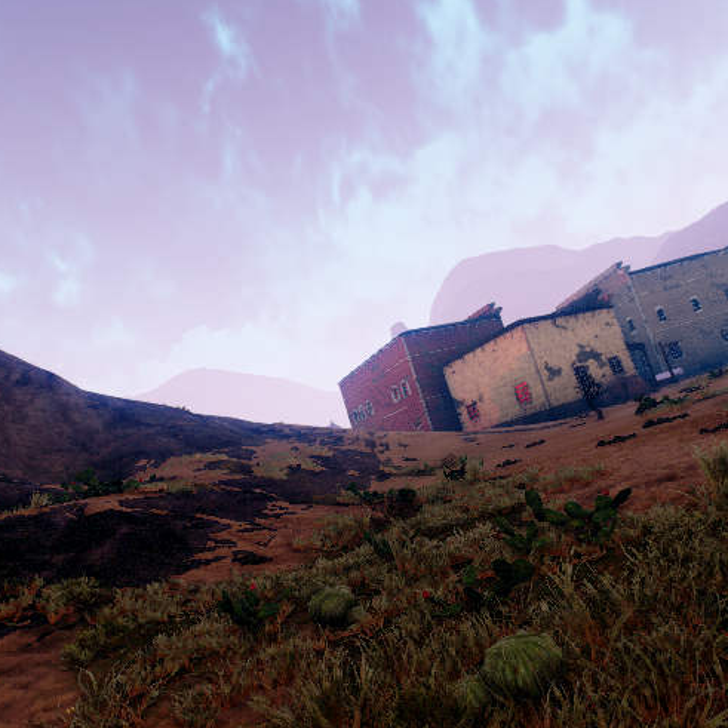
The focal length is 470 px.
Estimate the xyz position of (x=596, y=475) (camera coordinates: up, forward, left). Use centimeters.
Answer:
(-146, 591, -302)

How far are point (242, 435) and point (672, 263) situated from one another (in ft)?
153

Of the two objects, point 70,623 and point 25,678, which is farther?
point 70,623

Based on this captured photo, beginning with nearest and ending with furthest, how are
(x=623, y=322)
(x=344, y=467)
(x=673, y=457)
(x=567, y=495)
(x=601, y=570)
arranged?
(x=601, y=570)
(x=567, y=495)
(x=673, y=457)
(x=344, y=467)
(x=623, y=322)

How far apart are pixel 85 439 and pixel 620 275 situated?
48601mm

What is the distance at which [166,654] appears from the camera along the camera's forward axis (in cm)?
329

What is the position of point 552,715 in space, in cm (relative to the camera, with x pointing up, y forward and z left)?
(-117, 147, -63)

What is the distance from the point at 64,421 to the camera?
17.6m

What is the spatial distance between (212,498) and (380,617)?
6.79m

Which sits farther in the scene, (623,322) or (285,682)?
(623,322)

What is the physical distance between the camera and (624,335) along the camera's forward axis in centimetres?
4928

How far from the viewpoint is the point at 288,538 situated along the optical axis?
7107 millimetres

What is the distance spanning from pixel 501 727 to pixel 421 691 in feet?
1.12

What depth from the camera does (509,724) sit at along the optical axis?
5.01 ft

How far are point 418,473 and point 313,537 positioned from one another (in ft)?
32.0

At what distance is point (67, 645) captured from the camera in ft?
11.7

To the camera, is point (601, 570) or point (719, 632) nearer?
point (719, 632)

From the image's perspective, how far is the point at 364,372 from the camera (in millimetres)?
50105

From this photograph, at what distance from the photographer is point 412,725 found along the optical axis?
1.62 metres

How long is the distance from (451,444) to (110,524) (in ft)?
58.4

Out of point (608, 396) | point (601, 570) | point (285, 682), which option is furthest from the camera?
point (608, 396)

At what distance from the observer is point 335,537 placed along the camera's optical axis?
6.64 metres

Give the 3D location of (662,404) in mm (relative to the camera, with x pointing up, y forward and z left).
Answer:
(-1215, 13371, -8688)
